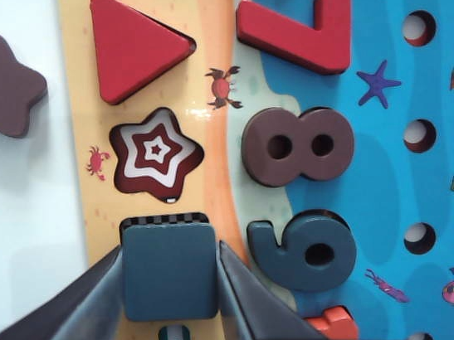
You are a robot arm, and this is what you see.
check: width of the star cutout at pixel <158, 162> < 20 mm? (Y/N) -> N.
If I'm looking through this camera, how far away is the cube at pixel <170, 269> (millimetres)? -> About 120 mm.
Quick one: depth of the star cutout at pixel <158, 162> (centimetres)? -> Close to 13.5 cm.
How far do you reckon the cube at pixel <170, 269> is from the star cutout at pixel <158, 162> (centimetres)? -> 3.8 cm
